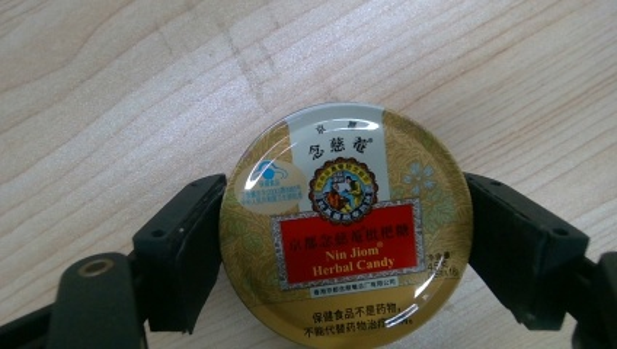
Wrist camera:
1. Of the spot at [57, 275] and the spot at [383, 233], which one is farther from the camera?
The spot at [57, 275]
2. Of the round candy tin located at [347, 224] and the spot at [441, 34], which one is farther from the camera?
The spot at [441, 34]
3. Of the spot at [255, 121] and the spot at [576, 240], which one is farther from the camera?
The spot at [255, 121]
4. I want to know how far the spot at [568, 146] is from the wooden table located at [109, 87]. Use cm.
16.0 centimetres
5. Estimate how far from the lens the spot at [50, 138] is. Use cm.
10.5 centimetres
